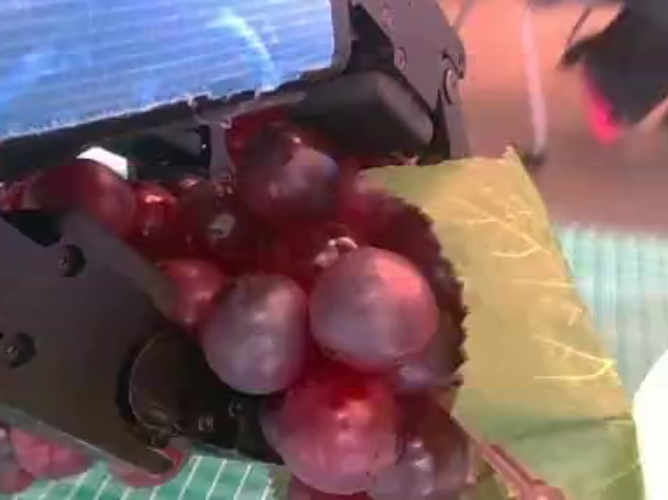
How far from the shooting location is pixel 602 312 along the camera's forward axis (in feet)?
1.06

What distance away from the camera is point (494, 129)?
225.3cm

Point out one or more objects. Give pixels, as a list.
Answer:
- grapes (297, 328)
- green leaf (522, 328)

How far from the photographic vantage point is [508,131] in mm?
2239

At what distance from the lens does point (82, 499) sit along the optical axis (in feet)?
0.83

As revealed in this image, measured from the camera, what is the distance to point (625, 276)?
0.34 meters
